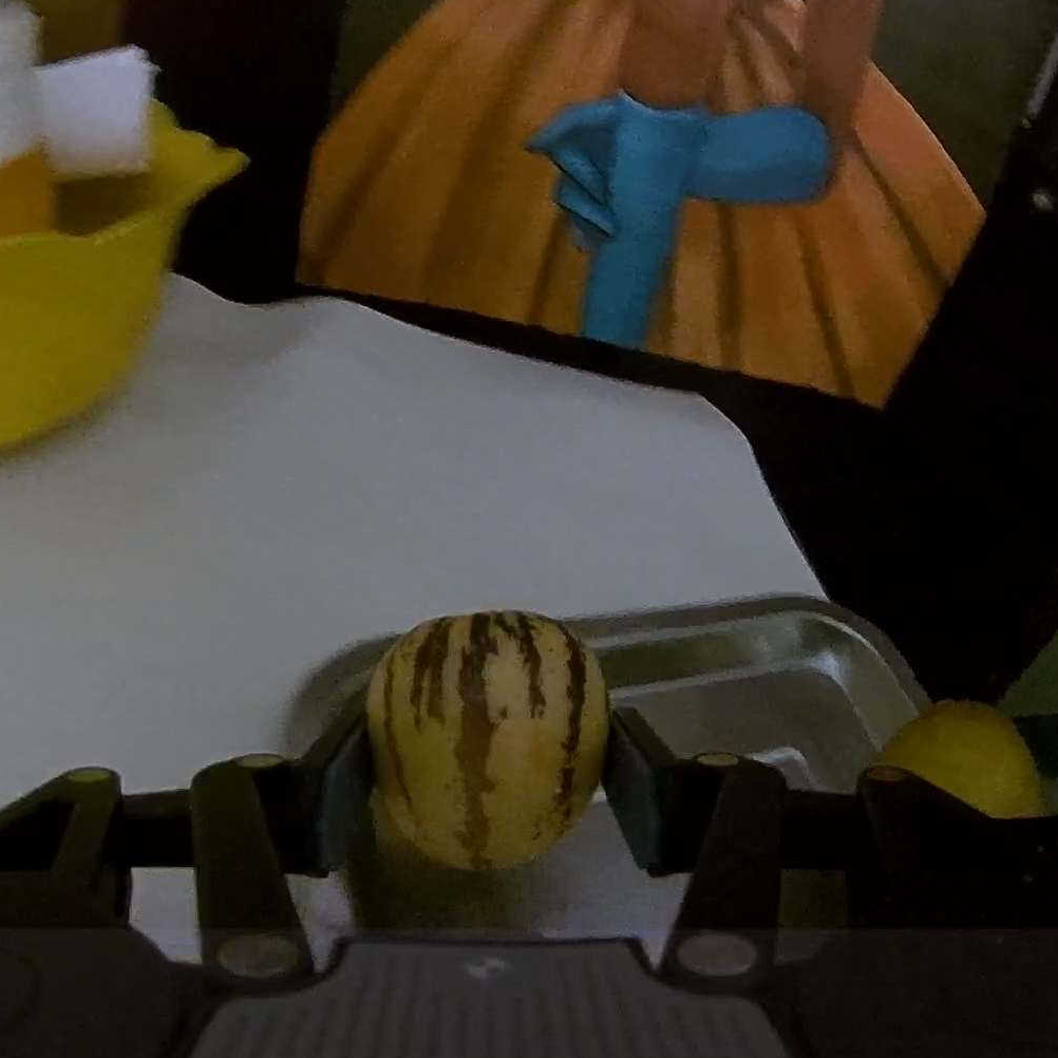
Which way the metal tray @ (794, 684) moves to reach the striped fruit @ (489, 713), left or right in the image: left.
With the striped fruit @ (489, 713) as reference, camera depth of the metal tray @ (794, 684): farther.
